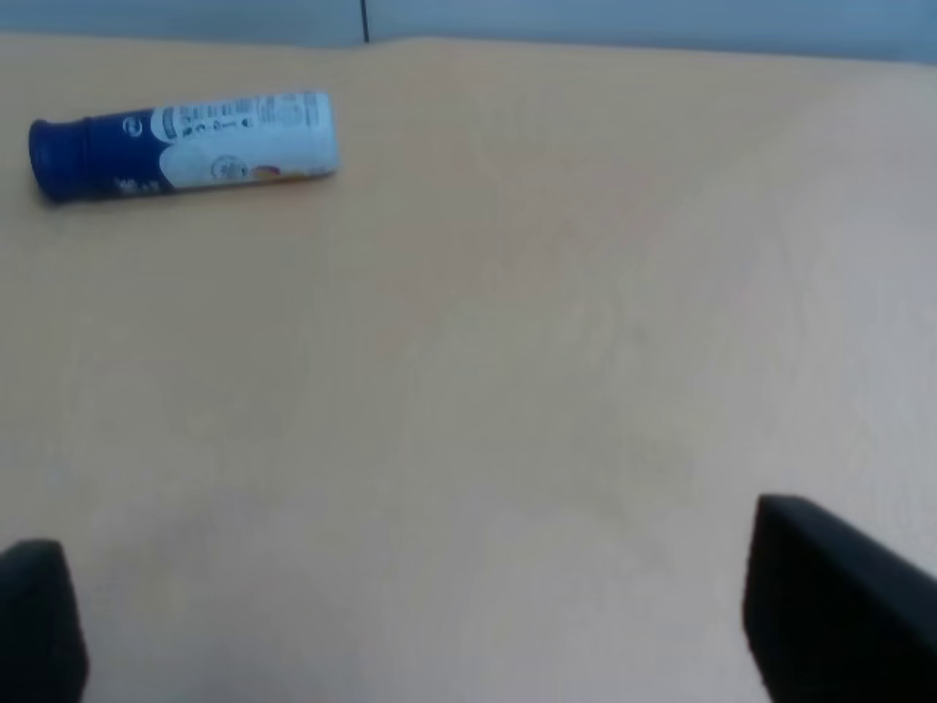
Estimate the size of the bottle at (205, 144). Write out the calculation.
Physical size ~ 17.4 cm
Endpoints: (32, 164), (332, 131)
Apparent size = sqrt((332 - 32)**2 + (164 - 131)**2) = 302 px
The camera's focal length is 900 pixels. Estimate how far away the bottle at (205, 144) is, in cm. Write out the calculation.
Depth = focal length * physical size / apparent size = 900 * 17.4 / 302 = 51.9 cm
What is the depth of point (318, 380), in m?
0.477
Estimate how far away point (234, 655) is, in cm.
38.9
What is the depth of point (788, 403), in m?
0.470
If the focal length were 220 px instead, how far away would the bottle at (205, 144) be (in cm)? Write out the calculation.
Depth = focal length * physical size / apparent size = 220 * 17.4 / 302 = 12.7 cm
